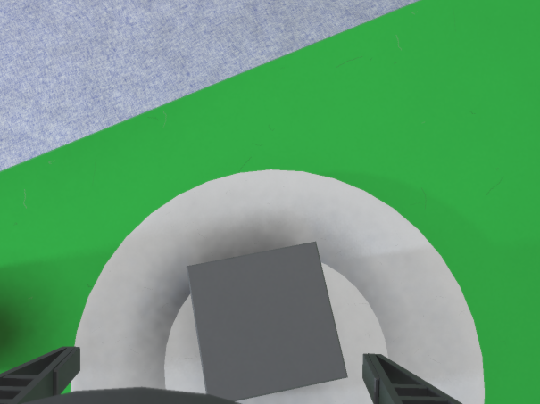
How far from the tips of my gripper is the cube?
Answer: 4.5 in.
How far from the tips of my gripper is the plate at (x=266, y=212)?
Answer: 7.4 in.
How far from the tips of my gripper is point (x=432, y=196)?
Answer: 9.4 in.
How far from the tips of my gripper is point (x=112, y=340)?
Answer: 7.1 in.
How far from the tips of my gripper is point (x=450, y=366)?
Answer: 7.9 in.
